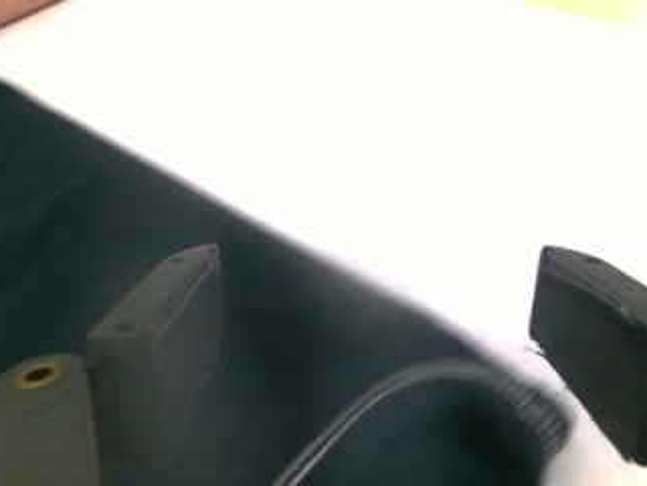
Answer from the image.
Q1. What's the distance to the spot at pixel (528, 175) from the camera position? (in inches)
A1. 8.8

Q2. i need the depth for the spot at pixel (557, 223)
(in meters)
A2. 0.203

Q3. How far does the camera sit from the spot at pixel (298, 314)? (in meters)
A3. 0.181

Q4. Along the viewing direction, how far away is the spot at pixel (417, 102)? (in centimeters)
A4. 27.1

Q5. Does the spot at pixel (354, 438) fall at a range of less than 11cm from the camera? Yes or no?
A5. No.

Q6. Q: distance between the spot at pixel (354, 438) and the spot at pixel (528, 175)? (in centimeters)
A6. 15.8

